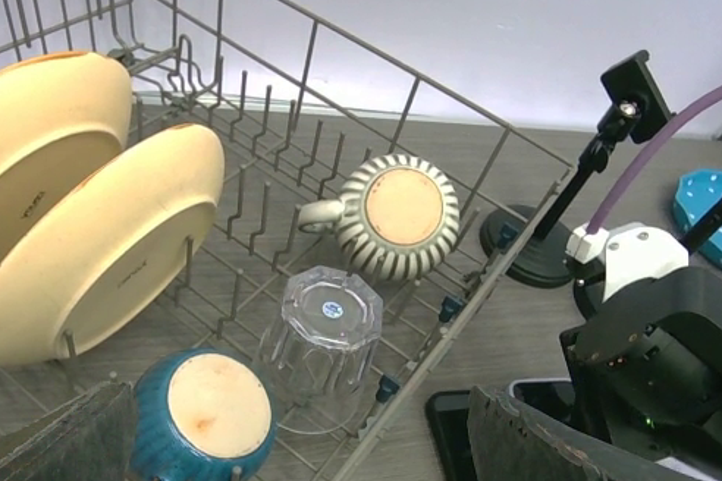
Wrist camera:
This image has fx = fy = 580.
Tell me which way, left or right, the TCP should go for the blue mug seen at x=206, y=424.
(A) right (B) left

B

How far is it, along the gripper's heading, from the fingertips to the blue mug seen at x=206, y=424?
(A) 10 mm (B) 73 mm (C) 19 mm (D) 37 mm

B

